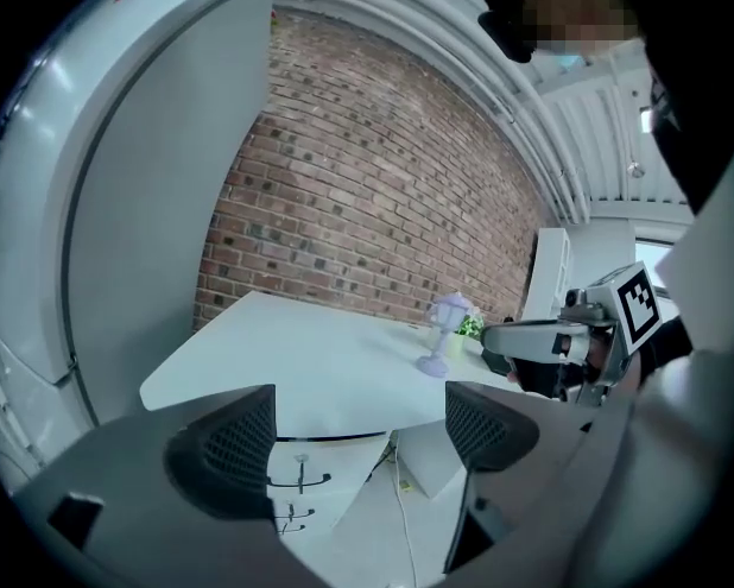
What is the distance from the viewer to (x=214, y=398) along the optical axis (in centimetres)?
5.4

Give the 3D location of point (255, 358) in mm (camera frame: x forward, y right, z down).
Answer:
(257, -180, 104)

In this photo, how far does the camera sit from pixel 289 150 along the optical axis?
60.6 centimetres

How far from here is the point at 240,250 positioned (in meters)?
0.618

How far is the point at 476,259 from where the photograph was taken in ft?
3.647

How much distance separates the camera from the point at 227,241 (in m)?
0.593

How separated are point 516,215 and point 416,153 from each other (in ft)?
3.801

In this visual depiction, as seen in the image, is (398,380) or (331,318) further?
(331,318)

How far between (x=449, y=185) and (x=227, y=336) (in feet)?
4.022

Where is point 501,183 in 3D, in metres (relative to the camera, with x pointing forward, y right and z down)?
(1.129, 1.098, -0.907)

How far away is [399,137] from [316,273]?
0.832 meters

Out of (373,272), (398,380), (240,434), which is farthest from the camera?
(373,272)

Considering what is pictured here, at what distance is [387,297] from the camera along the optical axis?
89.7cm

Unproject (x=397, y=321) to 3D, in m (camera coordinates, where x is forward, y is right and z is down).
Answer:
(0.921, 0.157, 0.142)

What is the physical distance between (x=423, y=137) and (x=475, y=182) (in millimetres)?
485

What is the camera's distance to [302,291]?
738 millimetres

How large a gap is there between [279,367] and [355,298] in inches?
23.22

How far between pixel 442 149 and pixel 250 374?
1.336 m

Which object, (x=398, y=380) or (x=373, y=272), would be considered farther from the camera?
(x=373, y=272)

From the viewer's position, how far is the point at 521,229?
1331 millimetres

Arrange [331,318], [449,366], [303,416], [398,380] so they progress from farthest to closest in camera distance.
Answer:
[331,318] → [449,366] → [398,380] → [303,416]

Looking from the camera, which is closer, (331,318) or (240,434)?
(240,434)

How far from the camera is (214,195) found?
0.465 m
